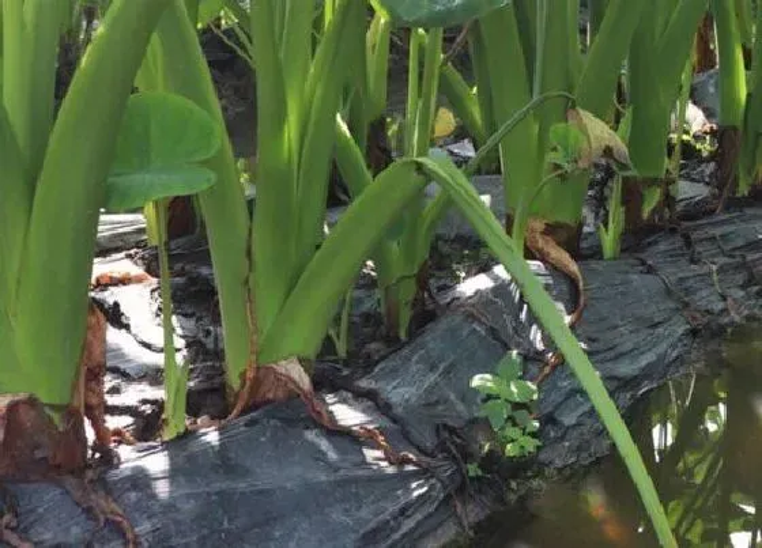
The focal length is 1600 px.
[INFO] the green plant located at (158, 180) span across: 0.10 m.
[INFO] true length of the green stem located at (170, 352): 0.23 m.
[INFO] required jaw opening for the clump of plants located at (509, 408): 0.06 m.
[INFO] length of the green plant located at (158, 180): 0.32 m.
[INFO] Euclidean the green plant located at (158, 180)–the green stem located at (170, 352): 0.22 m.
